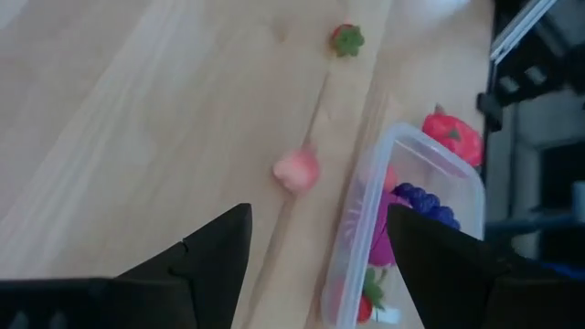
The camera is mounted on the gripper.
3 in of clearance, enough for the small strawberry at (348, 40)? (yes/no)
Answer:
Yes
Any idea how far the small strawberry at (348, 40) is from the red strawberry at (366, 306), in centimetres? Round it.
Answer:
Looks like 22 cm.
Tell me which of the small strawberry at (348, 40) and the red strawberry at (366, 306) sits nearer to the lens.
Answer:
Going with the red strawberry.
